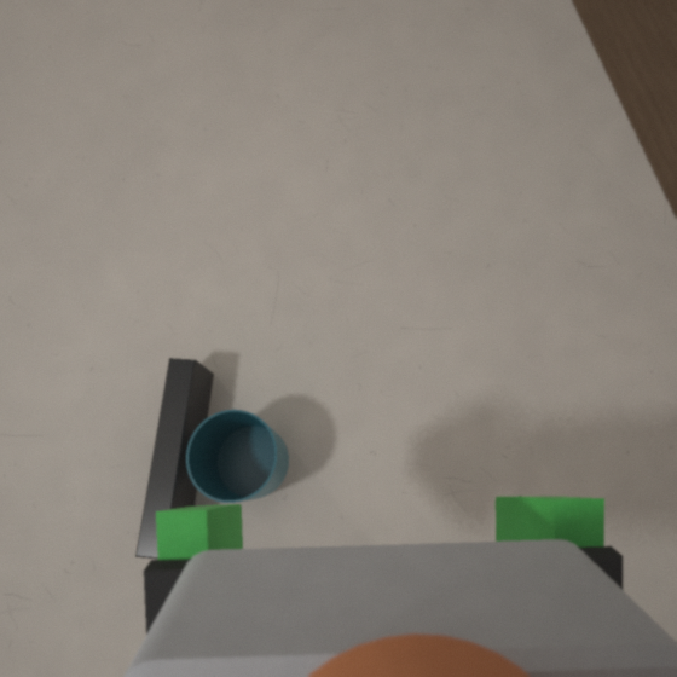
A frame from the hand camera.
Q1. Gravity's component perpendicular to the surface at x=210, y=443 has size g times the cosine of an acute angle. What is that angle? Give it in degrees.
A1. 88 deg.

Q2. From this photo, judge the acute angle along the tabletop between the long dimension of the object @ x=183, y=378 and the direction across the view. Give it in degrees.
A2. 85 deg.

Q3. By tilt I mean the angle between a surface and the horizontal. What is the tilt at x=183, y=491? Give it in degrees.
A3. 90 deg.

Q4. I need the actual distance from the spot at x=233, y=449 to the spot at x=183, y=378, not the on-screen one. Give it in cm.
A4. 4.8 centimetres.

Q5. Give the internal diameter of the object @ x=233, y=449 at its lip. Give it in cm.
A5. 3.8 centimetres.

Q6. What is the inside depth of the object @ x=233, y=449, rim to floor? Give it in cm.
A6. 4.3 centimetres.

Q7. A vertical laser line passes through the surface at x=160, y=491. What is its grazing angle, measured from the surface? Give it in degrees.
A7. 90 deg.

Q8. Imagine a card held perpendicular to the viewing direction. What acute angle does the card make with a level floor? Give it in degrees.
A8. 16 deg.

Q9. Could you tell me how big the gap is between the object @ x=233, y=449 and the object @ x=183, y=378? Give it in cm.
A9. 0.7 centimetres.

